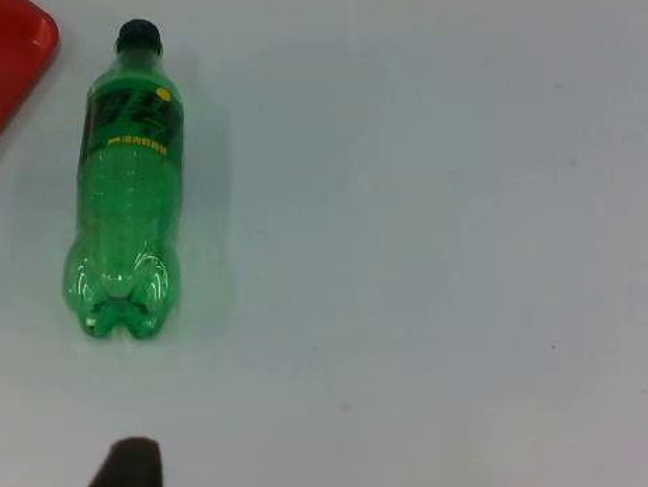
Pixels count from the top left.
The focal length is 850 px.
Is the bottle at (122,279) over 10 centimeters wide? Nope.
Is it left or right that the bottle needs to move in order to be horizontally centred in the image? Right.
